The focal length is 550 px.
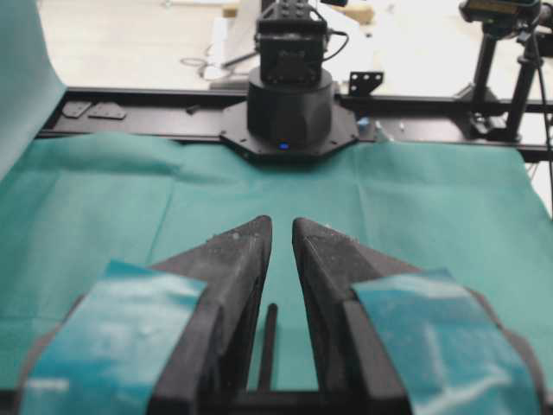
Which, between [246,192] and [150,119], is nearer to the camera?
[246,192]

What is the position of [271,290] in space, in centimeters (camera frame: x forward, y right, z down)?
(53.3, 0.4, 8.4)

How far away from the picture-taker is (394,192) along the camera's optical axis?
691 millimetres

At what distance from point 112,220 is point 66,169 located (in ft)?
0.494

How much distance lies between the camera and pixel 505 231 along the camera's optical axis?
62.4cm

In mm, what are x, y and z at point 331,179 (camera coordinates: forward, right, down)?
(718, 84, -32)

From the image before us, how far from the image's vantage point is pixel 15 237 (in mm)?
608

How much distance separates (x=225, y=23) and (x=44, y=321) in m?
2.044

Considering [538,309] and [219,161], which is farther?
[219,161]

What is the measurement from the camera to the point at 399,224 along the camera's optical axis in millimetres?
634

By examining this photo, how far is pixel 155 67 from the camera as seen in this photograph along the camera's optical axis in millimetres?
1957

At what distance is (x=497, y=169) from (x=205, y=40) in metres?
1.702

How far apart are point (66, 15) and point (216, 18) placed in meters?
0.721

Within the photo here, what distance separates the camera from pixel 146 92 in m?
0.941

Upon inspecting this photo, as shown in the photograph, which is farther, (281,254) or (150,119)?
(150,119)

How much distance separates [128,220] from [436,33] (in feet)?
6.319

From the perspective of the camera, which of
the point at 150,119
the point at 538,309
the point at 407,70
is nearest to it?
the point at 538,309

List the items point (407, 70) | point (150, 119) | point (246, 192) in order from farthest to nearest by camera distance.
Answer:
point (407, 70)
point (150, 119)
point (246, 192)

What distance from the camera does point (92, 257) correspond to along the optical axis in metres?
0.579

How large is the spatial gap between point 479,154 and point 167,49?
161.2cm

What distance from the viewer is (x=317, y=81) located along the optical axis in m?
0.743

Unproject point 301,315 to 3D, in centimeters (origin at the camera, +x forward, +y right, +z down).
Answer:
(50.6, 3.1, 10.2)

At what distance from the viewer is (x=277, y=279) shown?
0.547 meters
